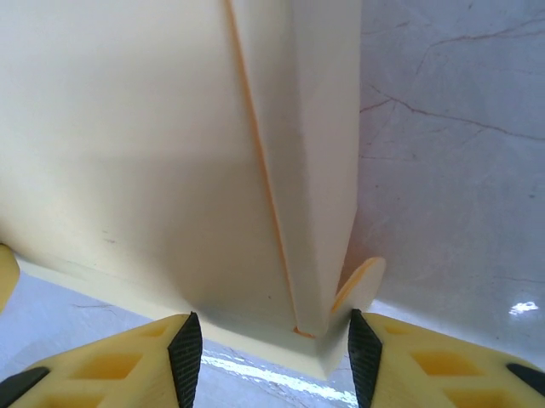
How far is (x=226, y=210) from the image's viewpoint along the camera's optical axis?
2.81 inches

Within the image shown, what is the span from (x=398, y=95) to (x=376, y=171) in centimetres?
2.0

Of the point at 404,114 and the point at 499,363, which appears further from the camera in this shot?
the point at 404,114

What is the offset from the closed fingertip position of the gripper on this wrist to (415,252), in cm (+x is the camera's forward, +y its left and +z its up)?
(0.2, -4.0, 2.2)

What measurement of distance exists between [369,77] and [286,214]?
4.6 centimetres

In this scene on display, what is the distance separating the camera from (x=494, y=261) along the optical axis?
8.7 cm

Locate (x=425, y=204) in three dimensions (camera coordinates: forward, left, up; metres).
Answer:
(0.090, -0.042, 0.000)

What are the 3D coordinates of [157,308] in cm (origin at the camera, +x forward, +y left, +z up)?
(11.2, 3.8, -3.5)

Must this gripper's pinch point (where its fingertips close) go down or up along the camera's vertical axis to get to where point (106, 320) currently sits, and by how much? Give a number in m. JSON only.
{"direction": "down", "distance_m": 0.023}

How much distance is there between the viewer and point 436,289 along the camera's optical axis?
95 millimetres

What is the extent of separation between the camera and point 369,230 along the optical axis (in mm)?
98

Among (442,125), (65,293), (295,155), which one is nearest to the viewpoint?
(295,155)

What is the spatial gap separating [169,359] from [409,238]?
0.07 metres

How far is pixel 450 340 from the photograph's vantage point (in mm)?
71

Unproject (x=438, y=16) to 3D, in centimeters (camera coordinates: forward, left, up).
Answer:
(7.7, -4.0, 4.4)

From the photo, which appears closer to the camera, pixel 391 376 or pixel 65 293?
pixel 391 376

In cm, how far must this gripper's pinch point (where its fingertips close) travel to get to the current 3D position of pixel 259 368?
5.0

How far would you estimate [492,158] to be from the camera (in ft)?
0.26

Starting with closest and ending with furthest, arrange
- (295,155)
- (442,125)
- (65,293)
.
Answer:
1. (295,155)
2. (442,125)
3. (65,293)

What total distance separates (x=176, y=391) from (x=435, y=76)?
0.313 feet

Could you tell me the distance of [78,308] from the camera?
0.17m

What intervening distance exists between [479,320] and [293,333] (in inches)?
2.06

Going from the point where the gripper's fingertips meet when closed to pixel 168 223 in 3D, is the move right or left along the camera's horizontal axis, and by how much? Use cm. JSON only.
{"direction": "left", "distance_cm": 2.6}

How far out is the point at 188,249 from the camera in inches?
3.31

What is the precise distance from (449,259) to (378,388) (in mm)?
42

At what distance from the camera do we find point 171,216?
8.0 centimetres

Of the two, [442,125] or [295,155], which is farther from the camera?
[442,125]
